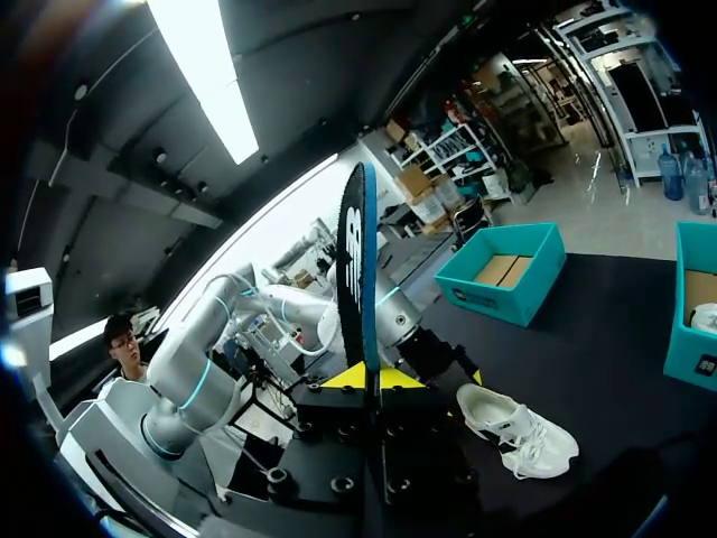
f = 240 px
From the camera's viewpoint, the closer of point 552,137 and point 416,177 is point 416,177.
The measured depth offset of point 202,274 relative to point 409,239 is 6.3 ft.
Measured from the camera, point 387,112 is 13.7 ft away.
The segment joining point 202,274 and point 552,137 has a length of 26.9 ft.
